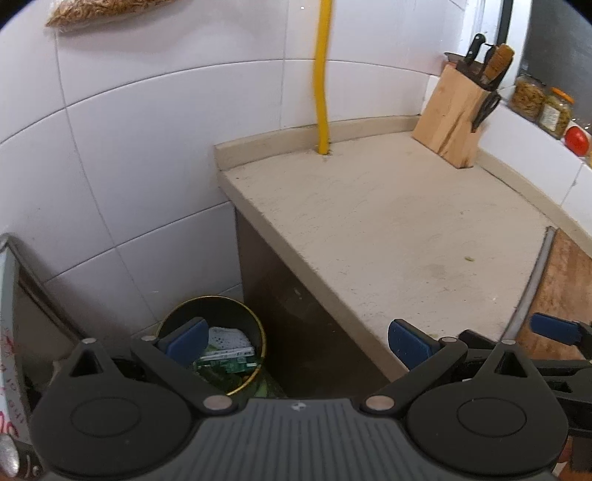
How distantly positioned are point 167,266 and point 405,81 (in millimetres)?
683

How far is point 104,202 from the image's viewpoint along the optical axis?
0.357m

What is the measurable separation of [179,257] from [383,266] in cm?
39.2

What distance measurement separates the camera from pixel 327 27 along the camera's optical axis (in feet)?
1.103

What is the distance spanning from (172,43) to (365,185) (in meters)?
0.366

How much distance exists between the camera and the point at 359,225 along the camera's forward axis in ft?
1.174

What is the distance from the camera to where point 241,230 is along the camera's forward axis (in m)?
0.549

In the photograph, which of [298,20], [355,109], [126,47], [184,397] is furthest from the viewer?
[355,109]

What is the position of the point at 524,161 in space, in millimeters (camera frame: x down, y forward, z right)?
(-213, 455, 526)

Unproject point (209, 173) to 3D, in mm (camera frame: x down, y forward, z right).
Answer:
(-135, 444, -150)

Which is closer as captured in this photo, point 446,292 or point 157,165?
point 446,292

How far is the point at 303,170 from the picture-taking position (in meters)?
0.447

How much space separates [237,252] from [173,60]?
0.415 meters

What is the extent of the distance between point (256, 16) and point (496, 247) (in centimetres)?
50.5

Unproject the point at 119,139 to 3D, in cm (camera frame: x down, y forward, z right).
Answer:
(-16.2, 31.4, -25.5)

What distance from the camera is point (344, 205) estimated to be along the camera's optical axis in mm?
386

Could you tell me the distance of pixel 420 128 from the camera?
22.58 inches

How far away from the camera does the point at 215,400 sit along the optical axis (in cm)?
5.9

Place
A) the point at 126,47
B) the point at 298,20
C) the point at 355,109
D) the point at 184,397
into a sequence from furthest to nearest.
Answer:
1. the point at 355,109
2. the point at 298,20
3. the point at 126,47
4. the point at 184,397

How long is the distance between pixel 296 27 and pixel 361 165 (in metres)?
0.274

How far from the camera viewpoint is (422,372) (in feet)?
0.231

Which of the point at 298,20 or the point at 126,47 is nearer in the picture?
the point at 126,47

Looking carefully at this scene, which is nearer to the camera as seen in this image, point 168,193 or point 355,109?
point 168,193
